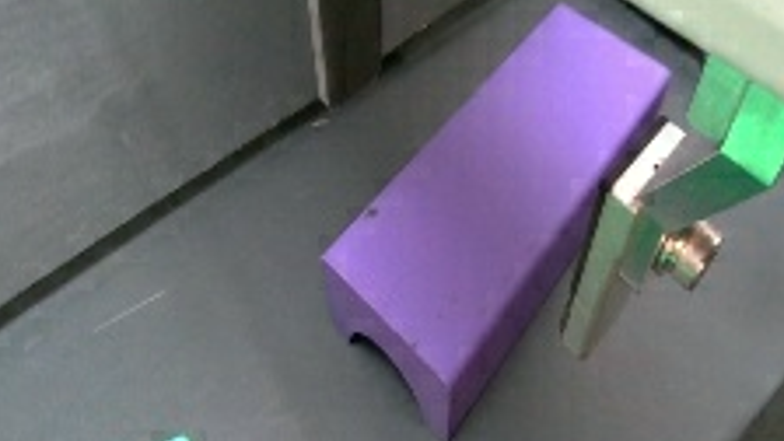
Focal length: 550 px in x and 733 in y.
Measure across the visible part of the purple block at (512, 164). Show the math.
Actual size ≈ 14.7 cm
Edge pixels: (386, 348), (603, 34)
Size in the image = √((603 − 386)² + (348 − 34)²) = 382 px
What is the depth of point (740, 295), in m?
0.225
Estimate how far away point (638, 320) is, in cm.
22.0
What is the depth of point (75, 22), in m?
0.216
